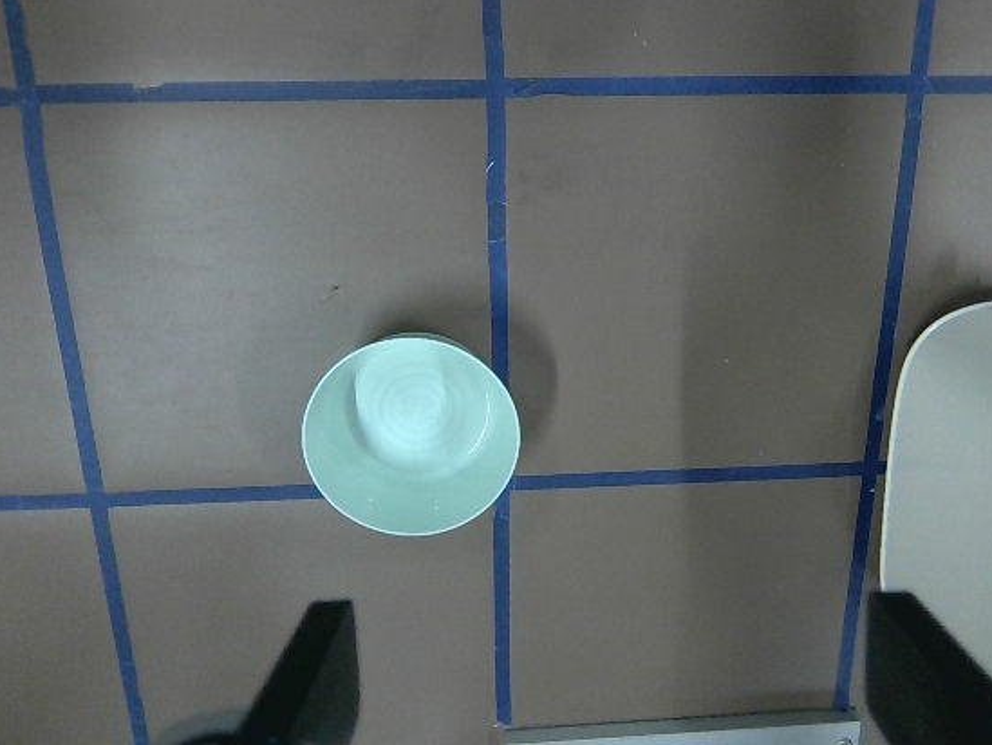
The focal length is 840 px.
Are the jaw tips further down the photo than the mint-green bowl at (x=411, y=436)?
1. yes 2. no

1

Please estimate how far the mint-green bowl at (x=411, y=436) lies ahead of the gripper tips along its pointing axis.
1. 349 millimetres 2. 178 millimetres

1

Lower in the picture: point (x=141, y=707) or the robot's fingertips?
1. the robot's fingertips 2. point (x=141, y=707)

2

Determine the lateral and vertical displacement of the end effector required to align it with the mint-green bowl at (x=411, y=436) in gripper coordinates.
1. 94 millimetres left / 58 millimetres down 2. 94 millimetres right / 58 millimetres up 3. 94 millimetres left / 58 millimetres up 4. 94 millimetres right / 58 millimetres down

1

